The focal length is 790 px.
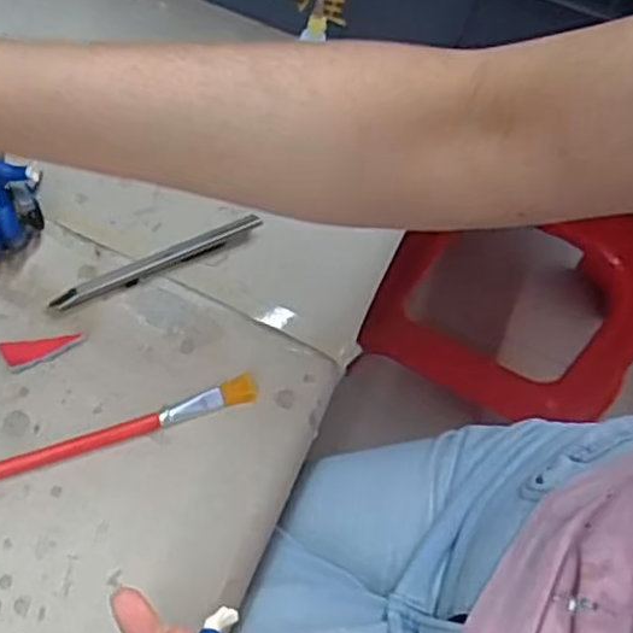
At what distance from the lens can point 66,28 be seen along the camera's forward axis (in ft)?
1.80

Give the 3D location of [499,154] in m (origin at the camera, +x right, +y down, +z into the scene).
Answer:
(0.061, -0.057, 0.290)

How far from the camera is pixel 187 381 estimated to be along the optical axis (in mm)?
388

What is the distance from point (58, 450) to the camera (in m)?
0.35

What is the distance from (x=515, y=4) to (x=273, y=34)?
0.551ft

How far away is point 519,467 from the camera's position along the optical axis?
53.3cm

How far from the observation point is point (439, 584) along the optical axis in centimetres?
50.5

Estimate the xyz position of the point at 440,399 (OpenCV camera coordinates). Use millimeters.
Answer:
(159, 110, 1155)

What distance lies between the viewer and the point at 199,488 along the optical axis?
0.36 m

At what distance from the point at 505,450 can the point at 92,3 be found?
0.42 metres

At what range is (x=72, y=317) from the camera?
0.39 meters

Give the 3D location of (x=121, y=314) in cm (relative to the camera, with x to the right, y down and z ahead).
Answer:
(-10.2, -0.2, 40.0)

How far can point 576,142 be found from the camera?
0.27 m

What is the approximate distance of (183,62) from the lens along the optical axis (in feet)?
0.88
